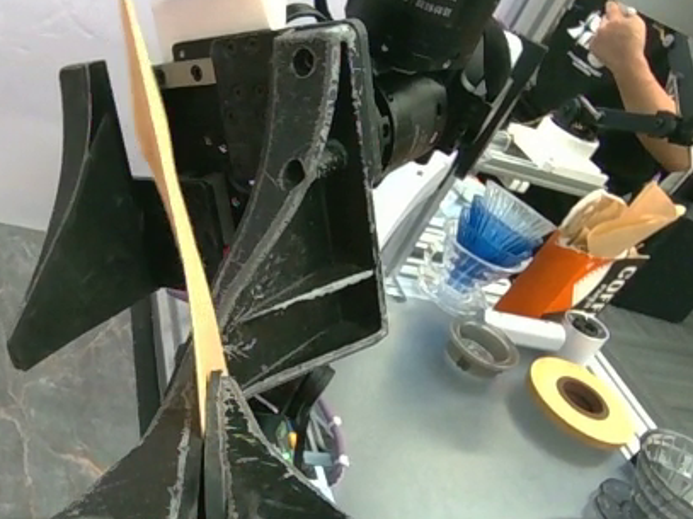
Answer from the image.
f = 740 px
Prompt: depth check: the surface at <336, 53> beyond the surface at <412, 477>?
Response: no

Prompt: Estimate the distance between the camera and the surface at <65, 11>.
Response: ~64.0 cm

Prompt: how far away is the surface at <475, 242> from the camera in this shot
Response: ~89.2 cm

